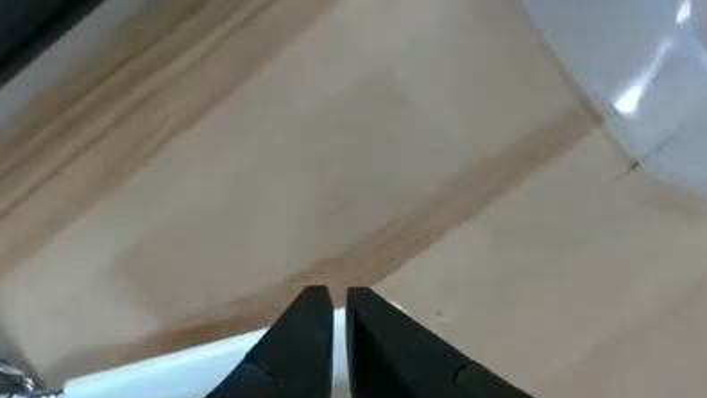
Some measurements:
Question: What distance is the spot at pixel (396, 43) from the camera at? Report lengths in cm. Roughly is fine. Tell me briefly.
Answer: About 13 centimetres.

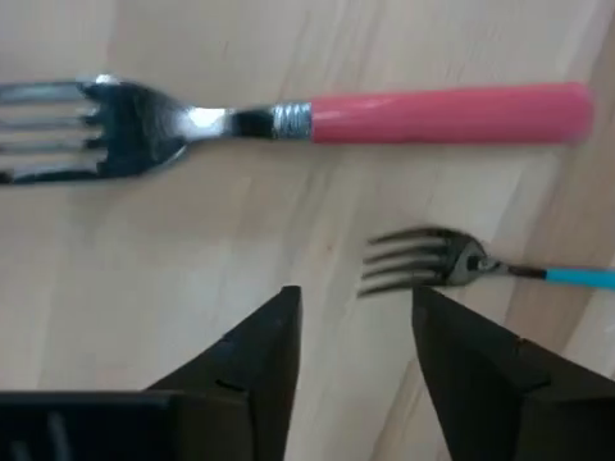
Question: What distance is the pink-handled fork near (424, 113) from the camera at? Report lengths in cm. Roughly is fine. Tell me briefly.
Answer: About 12 centimetres.

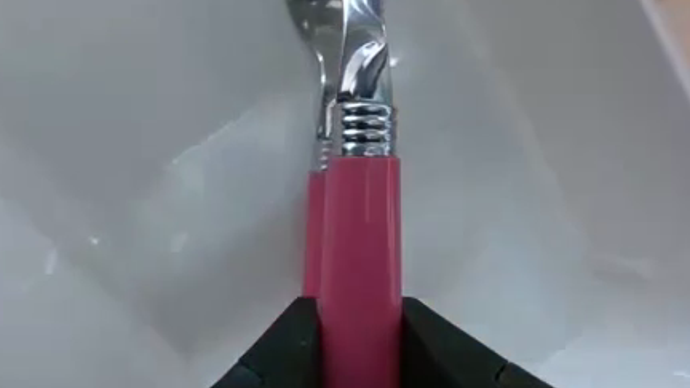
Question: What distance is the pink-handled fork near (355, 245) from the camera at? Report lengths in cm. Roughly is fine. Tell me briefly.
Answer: About 9 centimetres.

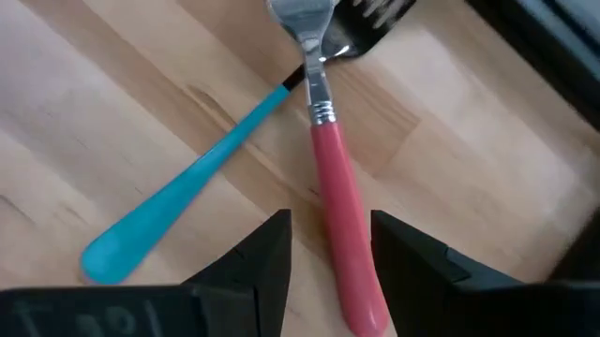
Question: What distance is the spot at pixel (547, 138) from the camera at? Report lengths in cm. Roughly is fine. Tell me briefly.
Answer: About 15 centimetres.

